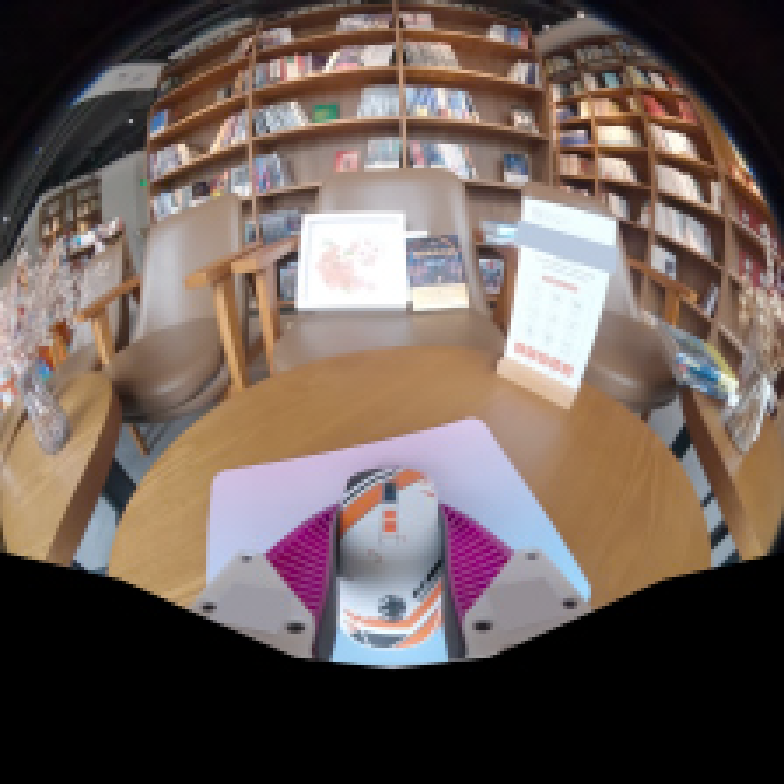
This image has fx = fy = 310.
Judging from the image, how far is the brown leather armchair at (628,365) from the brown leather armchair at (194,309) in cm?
124.1
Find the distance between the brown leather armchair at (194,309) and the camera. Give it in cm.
82.3
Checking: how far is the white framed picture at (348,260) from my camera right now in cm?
76.1
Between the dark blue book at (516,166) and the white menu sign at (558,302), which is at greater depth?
dark blue book
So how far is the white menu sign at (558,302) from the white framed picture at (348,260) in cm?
61.7
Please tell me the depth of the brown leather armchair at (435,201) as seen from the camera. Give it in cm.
76.0
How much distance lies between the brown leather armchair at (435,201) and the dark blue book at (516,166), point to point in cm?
111.8
